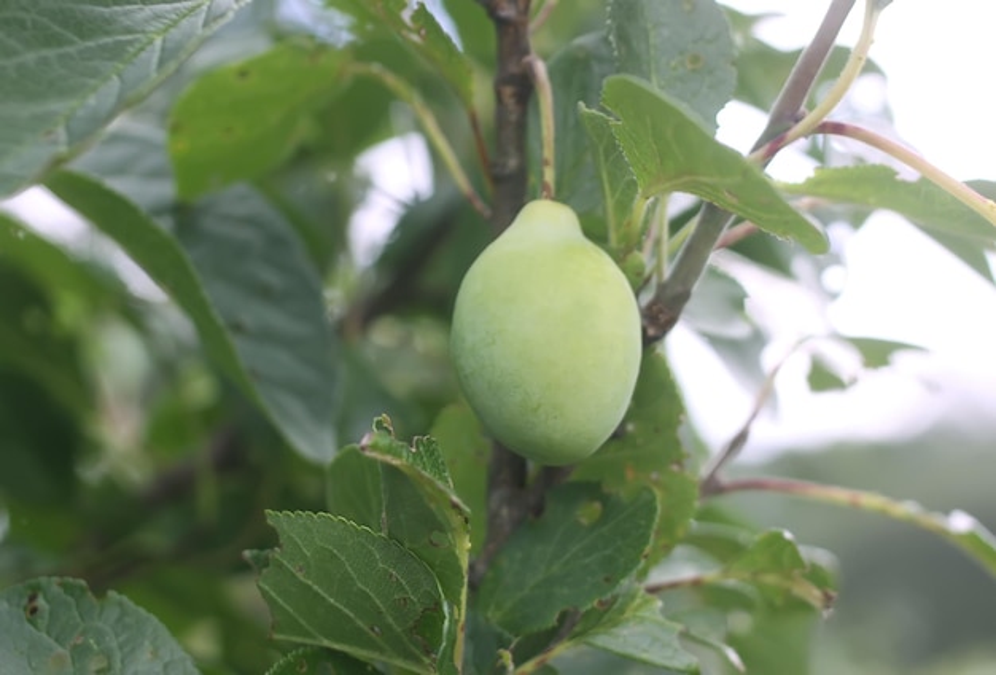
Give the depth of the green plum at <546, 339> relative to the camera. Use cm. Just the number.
23.8

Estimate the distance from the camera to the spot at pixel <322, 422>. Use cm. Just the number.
33.8

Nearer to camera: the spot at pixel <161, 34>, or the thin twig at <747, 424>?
spot at pixel <161, 34>

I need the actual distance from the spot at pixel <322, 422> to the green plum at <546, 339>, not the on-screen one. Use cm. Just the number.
10.9

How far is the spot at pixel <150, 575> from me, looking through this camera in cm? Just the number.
40.7

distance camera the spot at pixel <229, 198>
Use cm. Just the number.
37.0

